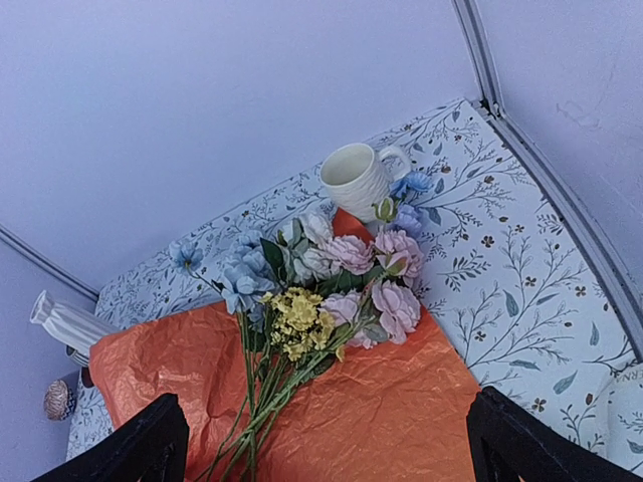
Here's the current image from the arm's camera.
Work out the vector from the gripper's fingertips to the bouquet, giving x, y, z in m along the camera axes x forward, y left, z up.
(0.330, 0.015, -0.016)
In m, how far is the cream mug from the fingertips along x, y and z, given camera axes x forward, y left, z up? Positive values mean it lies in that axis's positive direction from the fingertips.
(0.373, -0.041, 0.119)
